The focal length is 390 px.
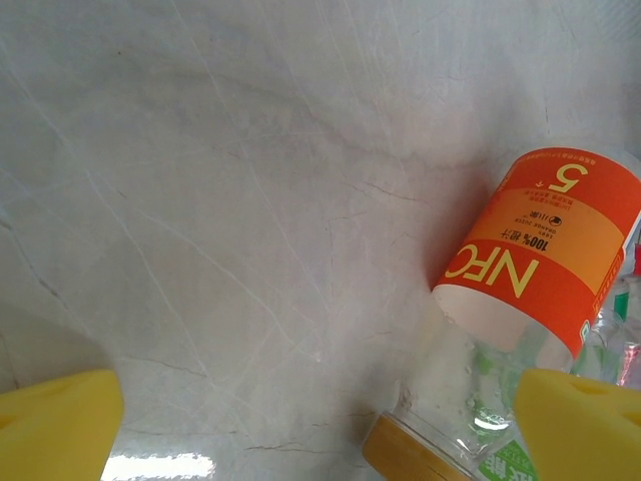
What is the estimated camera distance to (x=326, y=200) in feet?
0.430

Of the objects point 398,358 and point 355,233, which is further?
point 398,358

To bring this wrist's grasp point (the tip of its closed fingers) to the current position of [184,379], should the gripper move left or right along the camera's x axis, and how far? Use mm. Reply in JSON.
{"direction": "left", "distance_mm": 36}

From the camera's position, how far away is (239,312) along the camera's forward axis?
11.5 cm

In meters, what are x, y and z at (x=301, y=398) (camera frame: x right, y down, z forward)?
(-0.004, 0.055, 0.137)

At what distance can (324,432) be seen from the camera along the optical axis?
14.6 centimetres

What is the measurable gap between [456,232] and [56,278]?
0.526ft

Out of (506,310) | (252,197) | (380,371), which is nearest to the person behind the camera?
(252,197)

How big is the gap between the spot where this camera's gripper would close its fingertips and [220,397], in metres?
0.038

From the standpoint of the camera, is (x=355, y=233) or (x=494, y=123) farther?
(x=494, y=123)

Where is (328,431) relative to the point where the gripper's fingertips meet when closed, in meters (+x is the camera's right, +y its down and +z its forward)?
(0.004, 0.036, 0.055)

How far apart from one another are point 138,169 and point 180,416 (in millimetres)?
67

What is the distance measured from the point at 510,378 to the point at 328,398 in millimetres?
66

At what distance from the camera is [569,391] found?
7.6 cm

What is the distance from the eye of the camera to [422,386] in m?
0.185

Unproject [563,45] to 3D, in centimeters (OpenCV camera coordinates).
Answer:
(15.1, -11.9, 23.6)

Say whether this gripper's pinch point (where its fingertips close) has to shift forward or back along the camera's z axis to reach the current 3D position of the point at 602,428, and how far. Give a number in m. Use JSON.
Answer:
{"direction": "back", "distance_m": 0.026}

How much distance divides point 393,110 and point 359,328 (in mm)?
83

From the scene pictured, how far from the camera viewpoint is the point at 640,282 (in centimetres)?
26.6

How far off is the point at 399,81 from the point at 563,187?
7.7 centimetres

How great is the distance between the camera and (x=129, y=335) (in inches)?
3.78

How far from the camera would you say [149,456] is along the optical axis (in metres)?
0.104

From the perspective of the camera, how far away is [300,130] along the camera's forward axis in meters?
0.121

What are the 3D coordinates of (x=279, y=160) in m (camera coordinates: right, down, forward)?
(-0.010, -0.024, 0.117)

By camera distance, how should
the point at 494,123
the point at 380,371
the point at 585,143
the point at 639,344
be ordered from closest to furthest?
1. the point at 380,371
2. the point at 494,123
3. the point at 639,344
4. the point at 585,143

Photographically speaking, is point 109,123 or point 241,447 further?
point 241,447

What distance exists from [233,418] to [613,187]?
162 mm
